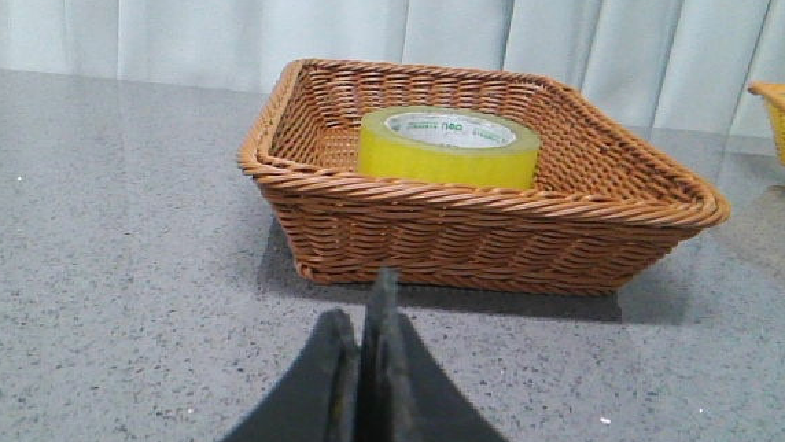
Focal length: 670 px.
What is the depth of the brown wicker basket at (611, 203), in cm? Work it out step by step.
True size ≈ 24.0 cm
Opposite edges: (241, 168), (714, 188)
Size in the image = sqrt((714 - 241)^2 + (188 - 168)^2) = 473 px
Depth = focal length * true size / size in the image = 670 * 24.0 / 473 = 34.0 cm
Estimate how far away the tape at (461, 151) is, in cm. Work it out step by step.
True size ≈ 10.5 cm
Opposite edges: (359, 137), (537, 154)
Size in the image = sqrt((537 - 359)^2 + (154 - 137)^2) = 179 px
Depth = focal length * true size / size in the image = 670 * 10.5 / 179 = 39.3 cm
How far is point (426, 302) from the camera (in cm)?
34.3
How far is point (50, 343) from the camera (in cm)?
28.1
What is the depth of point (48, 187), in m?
0.446
